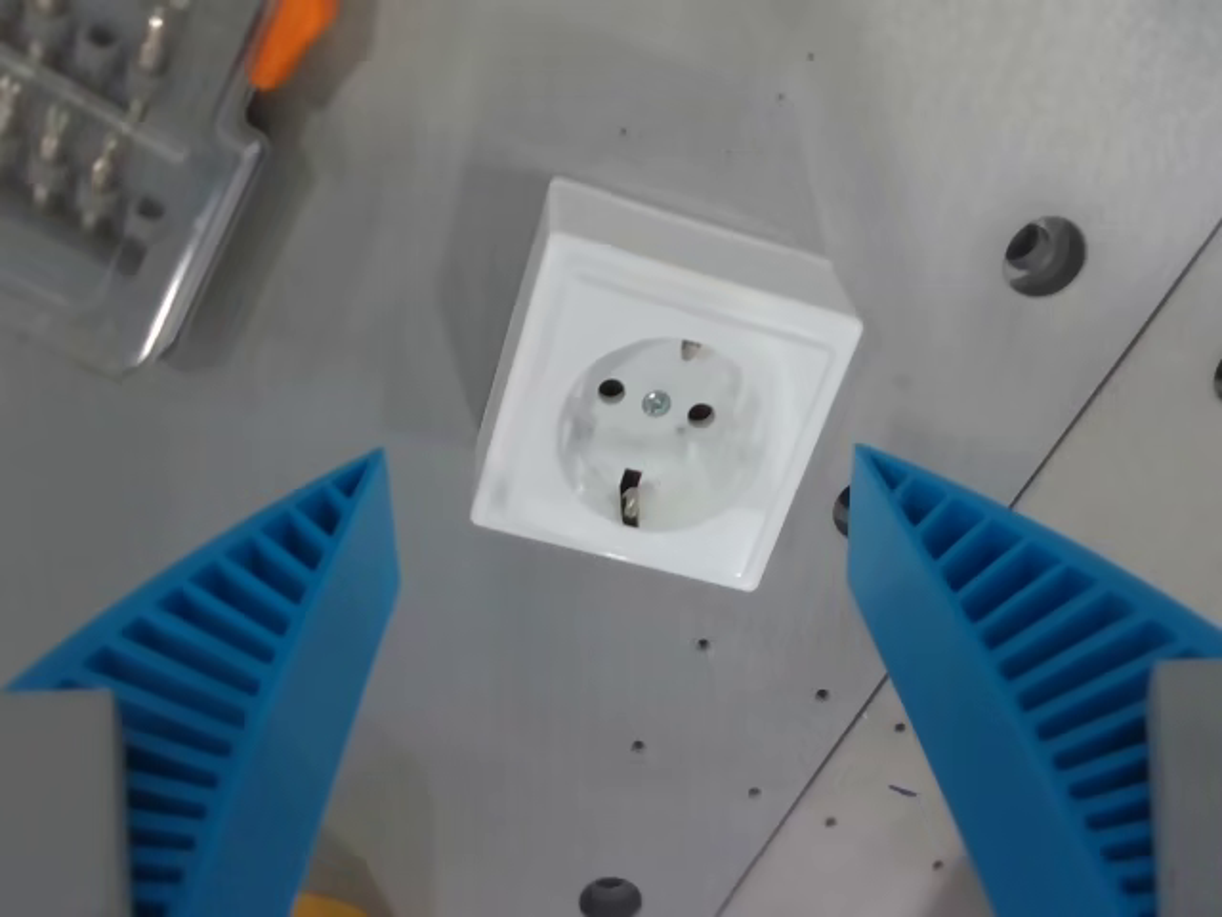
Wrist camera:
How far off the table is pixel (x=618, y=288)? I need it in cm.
4.9 cm

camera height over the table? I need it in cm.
25.0 cm

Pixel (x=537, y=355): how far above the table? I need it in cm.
4.9 cm

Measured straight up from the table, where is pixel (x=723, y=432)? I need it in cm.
3.8 cm

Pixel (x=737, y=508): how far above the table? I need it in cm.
5.0 cm

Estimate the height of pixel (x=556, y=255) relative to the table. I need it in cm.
4.7 cm

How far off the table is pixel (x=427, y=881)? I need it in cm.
0.0 cm

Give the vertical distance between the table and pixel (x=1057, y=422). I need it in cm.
0.0 cm

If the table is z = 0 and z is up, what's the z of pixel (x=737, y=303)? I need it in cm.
4.8 cm

